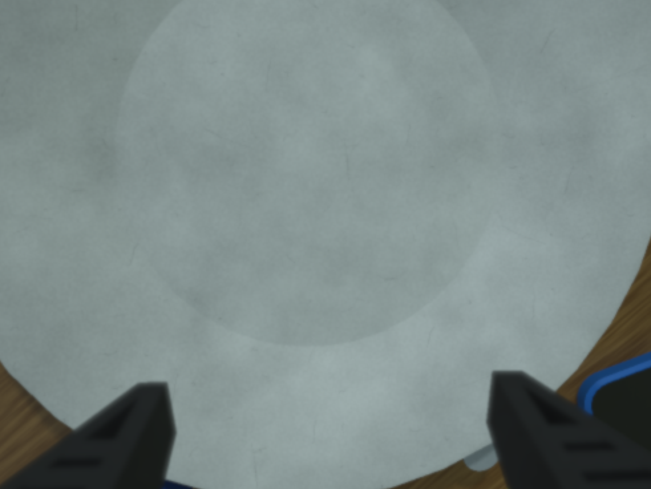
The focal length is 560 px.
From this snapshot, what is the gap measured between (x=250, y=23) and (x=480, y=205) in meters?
0.102

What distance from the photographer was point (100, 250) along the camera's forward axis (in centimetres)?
18.4

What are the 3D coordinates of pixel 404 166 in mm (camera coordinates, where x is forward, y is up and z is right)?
(197, 28, 28)

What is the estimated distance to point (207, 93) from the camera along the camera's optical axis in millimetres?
182

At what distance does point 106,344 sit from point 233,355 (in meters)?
0.043

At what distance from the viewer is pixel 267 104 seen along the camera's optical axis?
185 mm

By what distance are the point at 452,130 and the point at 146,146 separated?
10.5 centimetres

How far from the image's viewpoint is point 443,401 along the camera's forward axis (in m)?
0.205

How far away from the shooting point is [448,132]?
7.73 inches

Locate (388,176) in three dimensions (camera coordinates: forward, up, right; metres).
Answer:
(0.197, 0.024, 0.022)

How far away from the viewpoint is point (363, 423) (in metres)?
0.204

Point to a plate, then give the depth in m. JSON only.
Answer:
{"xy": [292, 177], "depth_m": 0.192}

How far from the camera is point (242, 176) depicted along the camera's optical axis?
0.621ft

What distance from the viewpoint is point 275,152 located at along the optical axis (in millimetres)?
189

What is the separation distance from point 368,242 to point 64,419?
0.117 m
